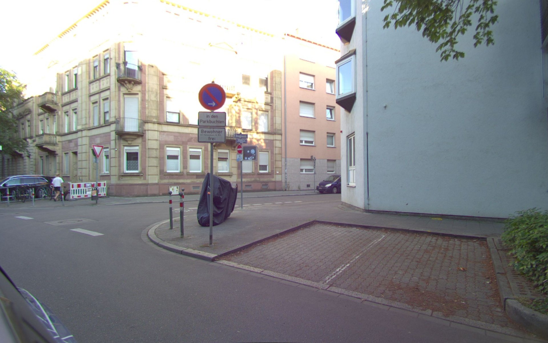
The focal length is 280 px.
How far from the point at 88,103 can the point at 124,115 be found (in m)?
5.26

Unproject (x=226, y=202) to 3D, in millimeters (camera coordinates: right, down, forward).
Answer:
(-1324, 948, 8740)

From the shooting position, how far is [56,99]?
25.6 meters

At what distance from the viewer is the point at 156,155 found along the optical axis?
20172 millimetres

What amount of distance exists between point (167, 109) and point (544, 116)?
2016 centimetres

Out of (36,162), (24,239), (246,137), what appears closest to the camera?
(24,239)

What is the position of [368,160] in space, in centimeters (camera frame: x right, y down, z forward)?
(344, -33, 989)

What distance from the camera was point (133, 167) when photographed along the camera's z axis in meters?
23.6

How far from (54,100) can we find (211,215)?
84.7 ft

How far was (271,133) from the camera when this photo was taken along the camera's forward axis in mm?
25525

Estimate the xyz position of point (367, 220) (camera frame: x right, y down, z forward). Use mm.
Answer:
(2918, 1438, 8497)

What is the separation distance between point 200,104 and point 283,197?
1622 centimetres

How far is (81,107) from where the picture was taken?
907 inches

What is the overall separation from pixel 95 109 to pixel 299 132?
17.3m

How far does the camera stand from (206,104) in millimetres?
6041

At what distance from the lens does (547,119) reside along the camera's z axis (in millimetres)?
7357

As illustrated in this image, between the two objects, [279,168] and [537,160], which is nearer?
[537,160]

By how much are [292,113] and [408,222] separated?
787 inches

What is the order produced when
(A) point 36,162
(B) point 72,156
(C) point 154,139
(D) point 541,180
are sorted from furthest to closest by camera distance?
(A) point 36,162 → (B) point 72,156 → (C) point 154,139 → (D) point 541,180

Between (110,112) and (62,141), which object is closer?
(110,112)

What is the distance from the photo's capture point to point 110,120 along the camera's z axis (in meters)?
20.1

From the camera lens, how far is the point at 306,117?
1103 inches

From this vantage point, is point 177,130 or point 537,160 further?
point 177,130
